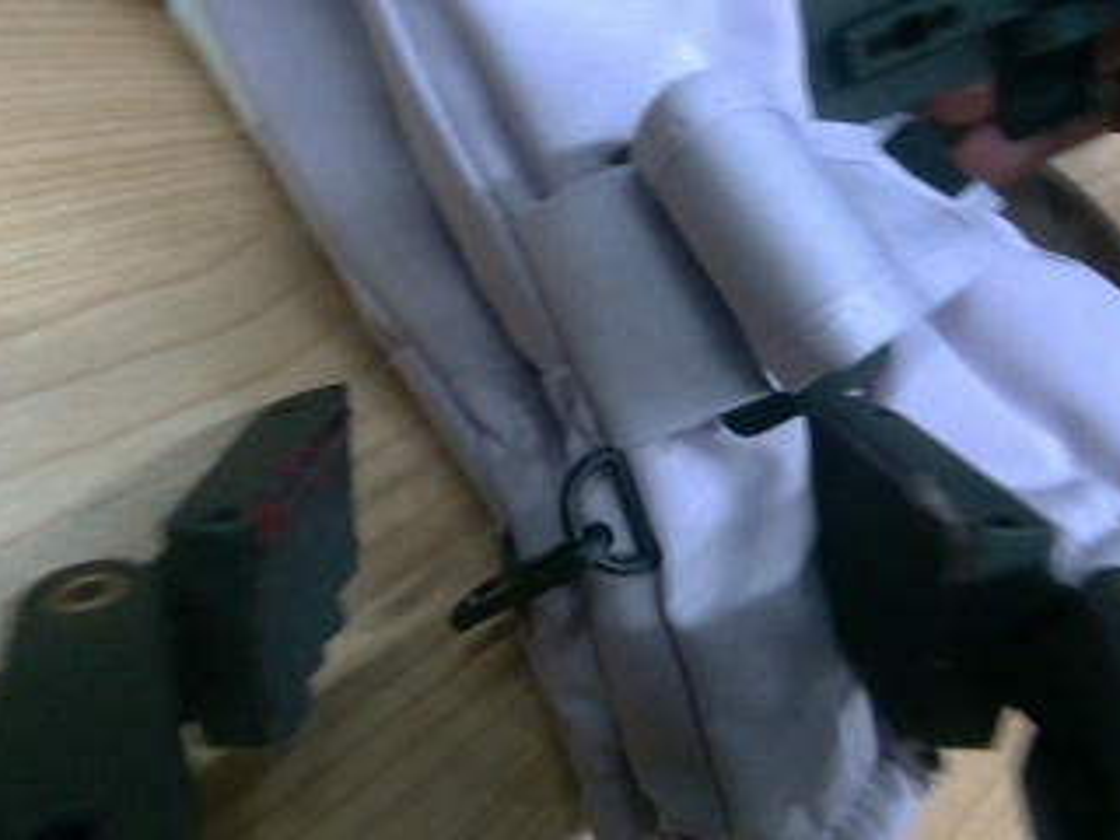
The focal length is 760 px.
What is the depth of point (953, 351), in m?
0.10
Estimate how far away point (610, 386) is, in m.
0.08
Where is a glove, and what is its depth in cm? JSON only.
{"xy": [736, 351], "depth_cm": 7.7}
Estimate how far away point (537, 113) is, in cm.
8.1
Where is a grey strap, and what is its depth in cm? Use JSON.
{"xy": [635, 299], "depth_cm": 7.9}
